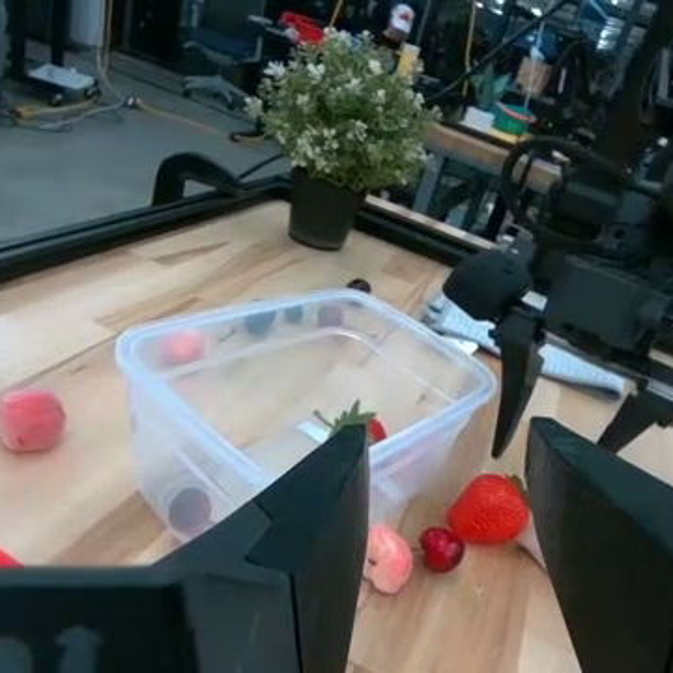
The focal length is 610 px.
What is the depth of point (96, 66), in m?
4.322
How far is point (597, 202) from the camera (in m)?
0.323
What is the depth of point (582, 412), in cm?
51.8
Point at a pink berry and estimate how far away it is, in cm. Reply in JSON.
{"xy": [28, 410], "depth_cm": 29.3}
